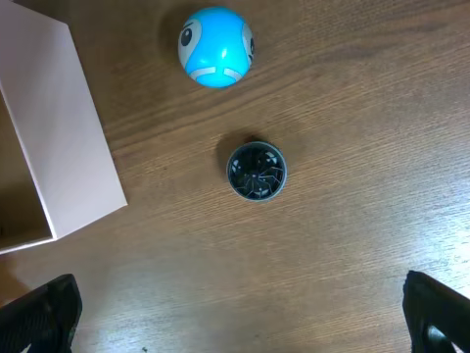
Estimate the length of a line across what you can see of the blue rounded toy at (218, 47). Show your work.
True size ≈ 5.8 cm
Endpoints: (178, 47), (254, 47)
Apparent size = 254 - 178 = 76 px
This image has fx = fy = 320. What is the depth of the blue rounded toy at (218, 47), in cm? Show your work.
Distance from the camera = focal length * true size / apparent size = 320 * 5.8 / 76 = 24.4 cm
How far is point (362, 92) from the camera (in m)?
0.27
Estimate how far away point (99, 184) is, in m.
0.29
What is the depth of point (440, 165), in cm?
26.8
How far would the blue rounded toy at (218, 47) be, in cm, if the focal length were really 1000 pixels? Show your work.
Distance from the camera = focal length * true size / apparent size = 1000 * 5.8 / 76 = 76.3 cm
